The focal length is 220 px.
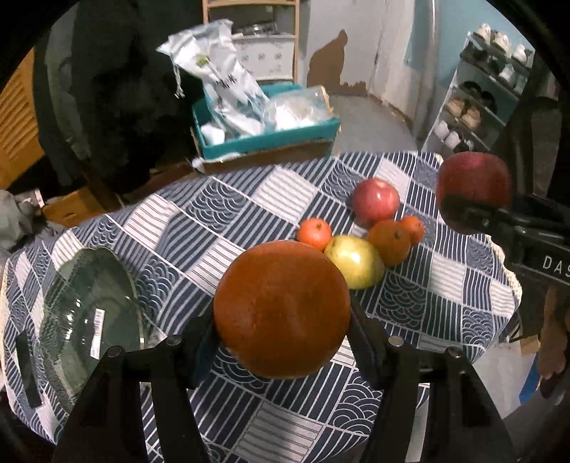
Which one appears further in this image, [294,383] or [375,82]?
[375,82]

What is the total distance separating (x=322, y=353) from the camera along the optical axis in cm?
7.8

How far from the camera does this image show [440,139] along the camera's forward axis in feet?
2.86

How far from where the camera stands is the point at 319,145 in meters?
0.53

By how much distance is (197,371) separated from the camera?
2.48 inches

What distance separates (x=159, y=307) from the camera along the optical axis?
0.707ft

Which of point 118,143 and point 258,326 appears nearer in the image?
point 258,326

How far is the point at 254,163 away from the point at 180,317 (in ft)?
1.30

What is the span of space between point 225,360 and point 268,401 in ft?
0.21

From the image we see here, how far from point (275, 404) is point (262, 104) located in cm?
59.6

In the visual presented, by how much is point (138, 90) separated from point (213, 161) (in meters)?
0.31

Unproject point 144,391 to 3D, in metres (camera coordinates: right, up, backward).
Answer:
(-0.165, -0.179, -0.172)

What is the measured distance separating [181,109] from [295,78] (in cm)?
40.7

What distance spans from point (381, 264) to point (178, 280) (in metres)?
0.24

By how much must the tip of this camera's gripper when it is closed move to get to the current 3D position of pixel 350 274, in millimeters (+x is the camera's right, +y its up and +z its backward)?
(73, -2, -99)

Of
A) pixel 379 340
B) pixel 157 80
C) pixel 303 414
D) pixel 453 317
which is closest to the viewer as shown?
pixel 379 340

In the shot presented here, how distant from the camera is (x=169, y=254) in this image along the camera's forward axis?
0.821ft

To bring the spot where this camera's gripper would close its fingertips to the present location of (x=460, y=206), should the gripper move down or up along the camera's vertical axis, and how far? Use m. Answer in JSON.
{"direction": "up", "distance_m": 0.056}

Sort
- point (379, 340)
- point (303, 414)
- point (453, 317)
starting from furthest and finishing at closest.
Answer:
point (453, 317) → point (303, 414) → point (379, 340)

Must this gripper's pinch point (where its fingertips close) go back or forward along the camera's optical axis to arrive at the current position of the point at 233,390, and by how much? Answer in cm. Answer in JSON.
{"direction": "forward", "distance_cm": 5.0}

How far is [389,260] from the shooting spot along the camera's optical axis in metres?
0.26

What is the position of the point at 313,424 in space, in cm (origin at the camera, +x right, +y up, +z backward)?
(3.1, -18.9, -16.4)

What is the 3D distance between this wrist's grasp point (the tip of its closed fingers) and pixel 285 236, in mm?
173

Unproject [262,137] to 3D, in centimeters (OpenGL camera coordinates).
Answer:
(-4.7, 22.6, -44.2)

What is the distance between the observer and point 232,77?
1.494 feet

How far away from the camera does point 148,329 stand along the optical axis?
0.21 m

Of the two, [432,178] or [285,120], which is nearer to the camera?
[432,178]
